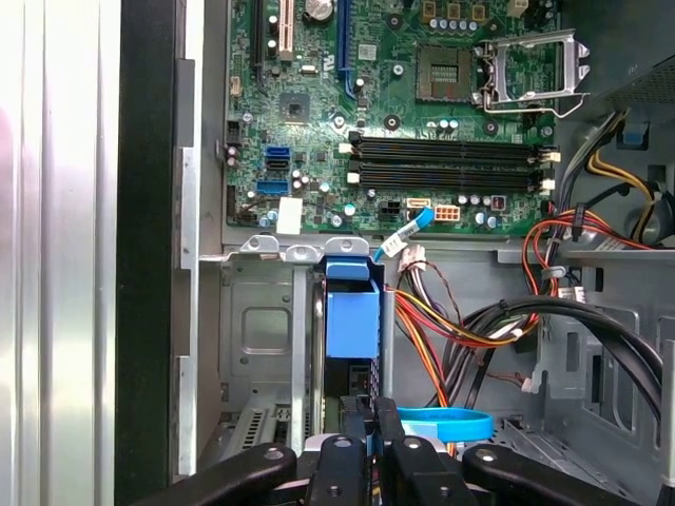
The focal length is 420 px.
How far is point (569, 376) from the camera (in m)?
0.274
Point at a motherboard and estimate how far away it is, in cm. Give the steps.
Position in the image: (362, 120)
Endpoints: (227, 113), (555, 118)
Size in pixels = √((555 - 227)² + (118 - 113)²) = 328 px
Actual size ≈ 24.5 cm
Distance = focal length × actual size / size in pixels = 420 × 24.5 / 328 = 31.4 cm
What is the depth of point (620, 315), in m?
0.243
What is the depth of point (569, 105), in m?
0.297
